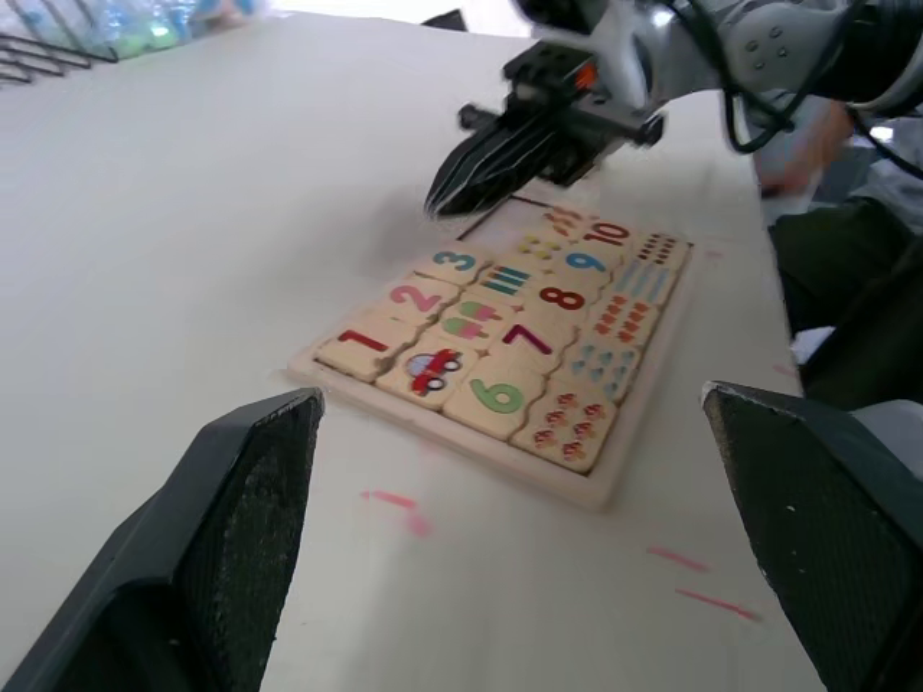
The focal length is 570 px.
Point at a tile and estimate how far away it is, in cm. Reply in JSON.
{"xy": [492, 400], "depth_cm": 21.1}
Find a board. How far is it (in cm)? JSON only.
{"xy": [517, 345], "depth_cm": 23.7}
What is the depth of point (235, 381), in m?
0.21
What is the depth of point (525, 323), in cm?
24.8
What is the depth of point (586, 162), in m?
0.29
